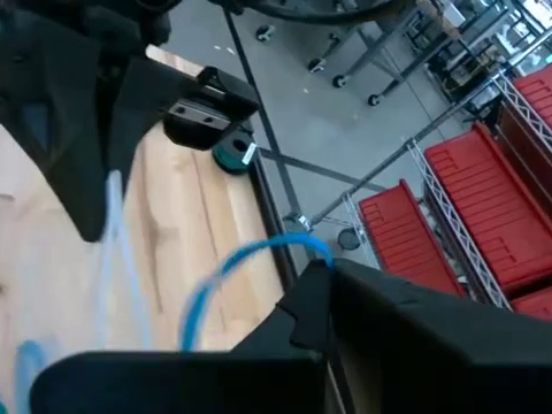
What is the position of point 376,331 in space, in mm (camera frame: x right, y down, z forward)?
(18, 23, 67)

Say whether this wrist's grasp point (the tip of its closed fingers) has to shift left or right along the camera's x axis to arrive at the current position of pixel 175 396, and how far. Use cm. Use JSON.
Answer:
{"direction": "left", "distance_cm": 2.4}

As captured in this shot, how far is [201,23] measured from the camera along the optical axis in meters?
2.428

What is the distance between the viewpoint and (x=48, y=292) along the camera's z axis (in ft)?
1.116

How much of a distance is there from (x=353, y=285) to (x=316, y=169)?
219.0 centimetres

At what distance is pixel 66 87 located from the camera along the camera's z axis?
0.145 m

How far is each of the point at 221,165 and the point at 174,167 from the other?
0.084 meters

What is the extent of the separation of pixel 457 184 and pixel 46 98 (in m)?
1.229

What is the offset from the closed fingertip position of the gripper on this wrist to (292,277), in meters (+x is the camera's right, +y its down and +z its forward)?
(0.009, 0.080, 0.412)

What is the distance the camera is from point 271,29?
2871mm

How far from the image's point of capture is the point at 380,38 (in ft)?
10.053

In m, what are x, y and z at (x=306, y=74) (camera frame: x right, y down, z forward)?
(0.252, -1.087, 3.036)

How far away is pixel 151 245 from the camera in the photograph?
433mm

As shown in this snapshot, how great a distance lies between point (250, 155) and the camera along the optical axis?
59.1 cm

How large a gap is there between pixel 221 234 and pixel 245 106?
30.2cm

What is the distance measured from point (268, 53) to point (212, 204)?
8.341ft

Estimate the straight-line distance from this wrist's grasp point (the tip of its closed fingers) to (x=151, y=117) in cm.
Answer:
11.4

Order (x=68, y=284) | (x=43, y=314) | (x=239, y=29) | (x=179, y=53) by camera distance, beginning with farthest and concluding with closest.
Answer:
(x=239, y=29)
(x=179, y=53)
(x=68, y=284)
(x=43, y=314)

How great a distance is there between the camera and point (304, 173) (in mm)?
2125

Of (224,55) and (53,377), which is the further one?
(224,55)

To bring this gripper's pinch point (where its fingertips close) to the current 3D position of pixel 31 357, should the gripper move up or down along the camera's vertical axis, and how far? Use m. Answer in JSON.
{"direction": "down", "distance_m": 0.103}

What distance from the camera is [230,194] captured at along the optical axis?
565 millimetres

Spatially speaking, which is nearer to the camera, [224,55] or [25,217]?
[25,217]

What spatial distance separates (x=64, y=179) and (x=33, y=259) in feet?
0.828

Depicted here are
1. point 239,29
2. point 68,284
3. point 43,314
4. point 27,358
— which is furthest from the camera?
point 239,29

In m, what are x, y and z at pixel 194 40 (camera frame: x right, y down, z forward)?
(-0.485, -0.998, 2.248)

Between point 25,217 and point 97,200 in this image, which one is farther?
point 25,217
